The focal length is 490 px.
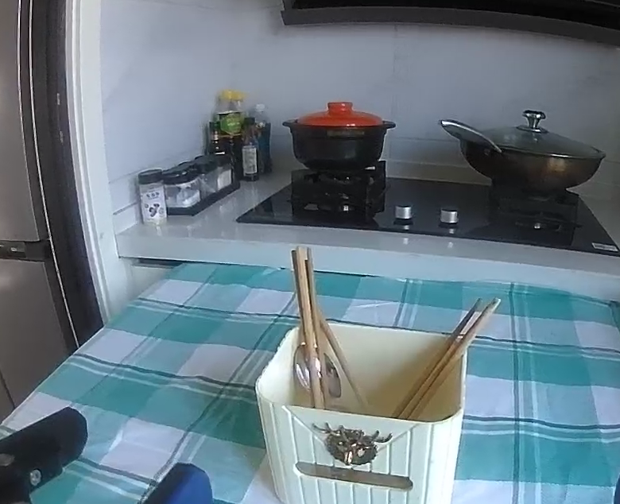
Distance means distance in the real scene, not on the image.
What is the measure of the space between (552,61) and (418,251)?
0.735 meters

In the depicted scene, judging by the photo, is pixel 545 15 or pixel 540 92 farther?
pixel 540 92

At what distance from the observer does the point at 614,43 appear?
965 mm

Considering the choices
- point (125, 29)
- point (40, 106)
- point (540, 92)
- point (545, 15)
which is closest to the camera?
point (40, 106)

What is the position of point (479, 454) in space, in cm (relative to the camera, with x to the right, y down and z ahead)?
(16.6, 20.1, 43.6)

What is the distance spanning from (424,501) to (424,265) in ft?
1.623

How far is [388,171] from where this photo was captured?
1.348 meters

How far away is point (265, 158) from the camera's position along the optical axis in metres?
1.386

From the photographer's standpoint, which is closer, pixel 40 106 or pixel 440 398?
pixel 440 398

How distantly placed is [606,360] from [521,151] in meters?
0.438

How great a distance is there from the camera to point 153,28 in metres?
1.008

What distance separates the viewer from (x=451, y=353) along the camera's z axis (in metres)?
0.403

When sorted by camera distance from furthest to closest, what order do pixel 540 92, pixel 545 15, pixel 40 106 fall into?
1. pixel 540 92
2. pixel 545 15
3. pixel 40 106

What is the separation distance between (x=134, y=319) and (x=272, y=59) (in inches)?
35.30

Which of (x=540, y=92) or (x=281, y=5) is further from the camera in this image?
(x=281, y=5)

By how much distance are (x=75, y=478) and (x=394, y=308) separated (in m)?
0.504

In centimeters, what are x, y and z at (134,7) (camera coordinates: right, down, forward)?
(-40.1, -53.2, 92.2)

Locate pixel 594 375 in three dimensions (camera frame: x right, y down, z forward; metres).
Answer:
(0.361, 0.153, 0.533)

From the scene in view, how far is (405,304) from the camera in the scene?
0.738 m

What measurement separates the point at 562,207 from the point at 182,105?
0.926 m

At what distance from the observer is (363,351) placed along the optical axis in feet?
1.482

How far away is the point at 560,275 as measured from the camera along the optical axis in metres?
0.726

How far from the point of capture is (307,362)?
44.0cm
